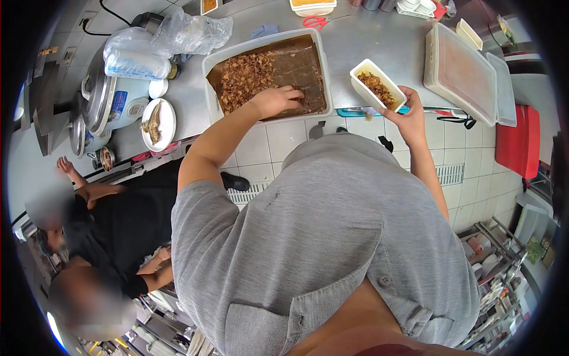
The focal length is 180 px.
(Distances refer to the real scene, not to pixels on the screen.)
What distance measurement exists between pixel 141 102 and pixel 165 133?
19.6 cm

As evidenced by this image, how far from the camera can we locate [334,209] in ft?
0.632

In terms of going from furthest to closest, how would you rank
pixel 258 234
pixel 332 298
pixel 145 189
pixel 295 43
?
pixel 145 189
pixel 295 43
pixel 258 234
pixel 332 298

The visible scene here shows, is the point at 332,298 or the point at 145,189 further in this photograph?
the point at 145,189

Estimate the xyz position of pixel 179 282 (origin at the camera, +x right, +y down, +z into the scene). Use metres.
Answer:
(-0.120, 0.115, 0.150)

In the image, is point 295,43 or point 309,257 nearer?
point 309,257

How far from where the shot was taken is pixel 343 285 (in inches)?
4.83

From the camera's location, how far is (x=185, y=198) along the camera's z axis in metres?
0.237

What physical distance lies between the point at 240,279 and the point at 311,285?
2.71 inches

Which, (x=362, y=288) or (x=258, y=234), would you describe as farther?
(x=258, y=234)

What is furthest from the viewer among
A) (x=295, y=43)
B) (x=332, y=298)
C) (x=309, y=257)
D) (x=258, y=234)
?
(x=295, y=43)

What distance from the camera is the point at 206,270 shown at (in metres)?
0.155

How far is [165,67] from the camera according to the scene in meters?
0.458

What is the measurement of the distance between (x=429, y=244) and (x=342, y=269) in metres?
0.111

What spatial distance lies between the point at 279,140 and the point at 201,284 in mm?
1310

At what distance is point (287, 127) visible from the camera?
1.336 metres

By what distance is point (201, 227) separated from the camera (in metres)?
0.196

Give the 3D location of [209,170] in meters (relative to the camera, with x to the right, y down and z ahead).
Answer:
(-0.148, -0.015, 0.320)

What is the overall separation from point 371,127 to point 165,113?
128.3cm

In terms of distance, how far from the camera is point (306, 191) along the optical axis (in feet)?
0.689

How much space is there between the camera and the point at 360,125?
48.49 inches

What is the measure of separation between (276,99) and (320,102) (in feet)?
0.511

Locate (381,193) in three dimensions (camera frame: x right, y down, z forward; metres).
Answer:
(0.113, 0.018, 0.200)
